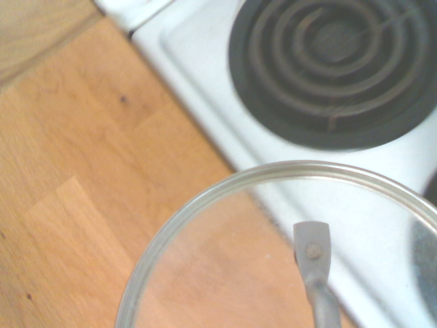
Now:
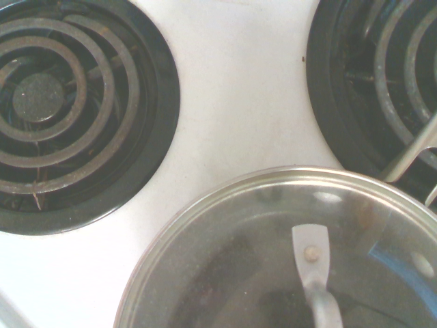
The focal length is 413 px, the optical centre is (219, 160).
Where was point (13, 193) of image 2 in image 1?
[313, 114]
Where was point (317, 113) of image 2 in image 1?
out of view
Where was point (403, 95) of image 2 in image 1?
out of view
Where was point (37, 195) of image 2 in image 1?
[332, 118]
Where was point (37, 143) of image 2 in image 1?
[334, 77]
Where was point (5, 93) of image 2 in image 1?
[308, 36]
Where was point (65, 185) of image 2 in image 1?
[359, 111]
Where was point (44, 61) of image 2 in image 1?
[342, 13]
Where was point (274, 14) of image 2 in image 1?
out of view
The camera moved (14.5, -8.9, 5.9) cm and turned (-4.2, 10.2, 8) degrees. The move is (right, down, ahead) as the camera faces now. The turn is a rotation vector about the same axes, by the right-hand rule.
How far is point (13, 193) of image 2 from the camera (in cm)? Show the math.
Same point in image 1: (313, 114)
Lens distortion: small
Without the rotation = (313, 114) rotated by (4.2, -10.2, -8) degrees = (229, 77)
Shift in x = 229 - 13 = 216 px
Pixels from centre = 229 - 219 = 10 px
Depth = (focal length * move right - pixels from centre * move ahead) / shift = (413 * 14.5 - 10 * 5.9) / 216 = (5988.5 - 59) / 216 = 5929.5 / 216 = 27.5 cm
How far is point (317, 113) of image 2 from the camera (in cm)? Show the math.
Same point in image 1: out of view, so can't triangulate
Depth by eye ~ 29.1 cm
